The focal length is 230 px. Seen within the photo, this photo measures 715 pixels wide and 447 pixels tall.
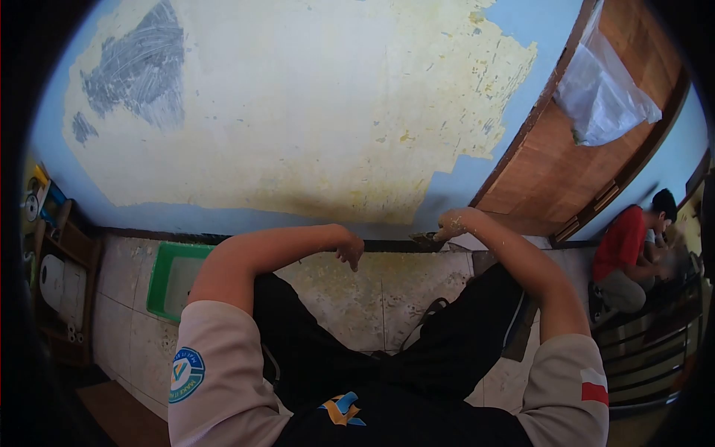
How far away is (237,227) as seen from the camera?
0.708m

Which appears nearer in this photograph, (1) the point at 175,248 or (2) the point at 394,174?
(2) the point at 394,174

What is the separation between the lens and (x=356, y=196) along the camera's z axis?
0.608m

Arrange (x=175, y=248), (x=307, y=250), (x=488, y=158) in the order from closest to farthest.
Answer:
(x=307, y=250)
(x=488, y=158)
(x=175, y=248)

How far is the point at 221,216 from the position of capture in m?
0.667

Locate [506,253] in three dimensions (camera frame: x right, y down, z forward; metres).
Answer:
(0.243, 0.051, 0.355)

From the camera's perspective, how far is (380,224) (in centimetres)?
74.8

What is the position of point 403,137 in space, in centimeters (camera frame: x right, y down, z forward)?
(6.6, -17.8, 43.9)

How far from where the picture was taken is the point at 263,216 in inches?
26.38

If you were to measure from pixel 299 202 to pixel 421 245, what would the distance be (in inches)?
15.17

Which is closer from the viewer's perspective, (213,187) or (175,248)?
(213,187)

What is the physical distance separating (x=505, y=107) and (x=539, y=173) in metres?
0.483

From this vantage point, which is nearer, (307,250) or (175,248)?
(307,250)

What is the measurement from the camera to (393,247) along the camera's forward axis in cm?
137.1

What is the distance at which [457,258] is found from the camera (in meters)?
0.972

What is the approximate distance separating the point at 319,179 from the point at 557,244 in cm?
137.3

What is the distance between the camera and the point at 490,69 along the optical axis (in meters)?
0.292

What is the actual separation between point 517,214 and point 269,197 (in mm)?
1057

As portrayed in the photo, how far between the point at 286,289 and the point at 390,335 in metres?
0.538

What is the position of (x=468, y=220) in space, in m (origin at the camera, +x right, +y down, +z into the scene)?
(0.206, -0.011, 0.452)

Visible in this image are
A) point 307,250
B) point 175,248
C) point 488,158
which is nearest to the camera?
point 307,250

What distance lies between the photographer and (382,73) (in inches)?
12.35

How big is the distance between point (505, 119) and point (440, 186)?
0.249m
